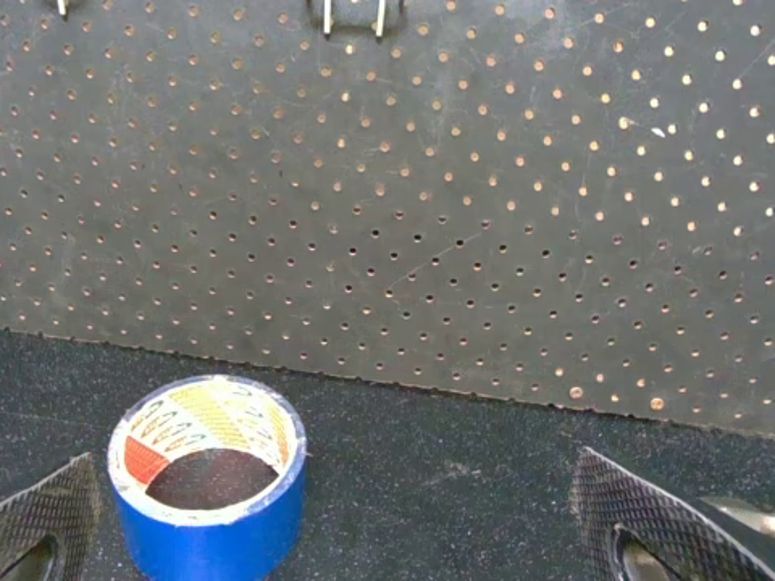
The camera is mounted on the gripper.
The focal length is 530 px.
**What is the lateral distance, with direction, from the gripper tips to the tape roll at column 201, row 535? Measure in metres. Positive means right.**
-0.058

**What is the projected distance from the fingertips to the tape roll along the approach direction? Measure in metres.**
0.072

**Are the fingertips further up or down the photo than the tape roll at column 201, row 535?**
up

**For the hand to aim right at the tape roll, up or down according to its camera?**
down

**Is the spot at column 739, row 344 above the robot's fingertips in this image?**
yes

